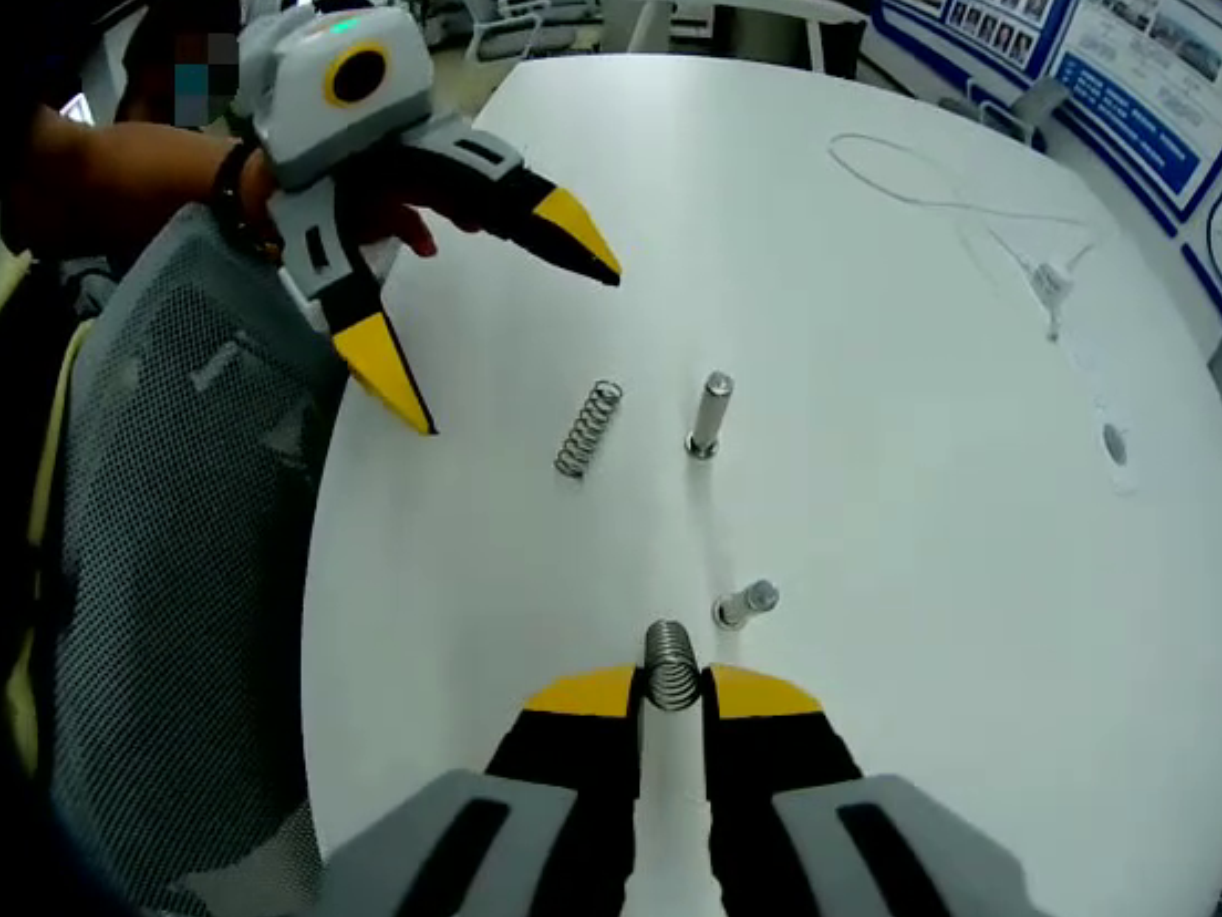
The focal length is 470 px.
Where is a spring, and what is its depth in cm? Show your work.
Position in the image: (594, 415)
Edge pixels: (565, 475), (612, 381)
Apparent size = sqrt((612 - 565)^2 + (475 - 381)^2) = 105 px
Physical size: about 5.6 cm
Distance from the camera = focal length * physical size / apparent size = 470 * 5.6 / 105 = 25.1 cm
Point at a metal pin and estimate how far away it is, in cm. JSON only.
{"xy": [702, 441], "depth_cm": 22.8}
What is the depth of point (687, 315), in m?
0.28
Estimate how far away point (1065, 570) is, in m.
0.22
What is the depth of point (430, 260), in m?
0.29
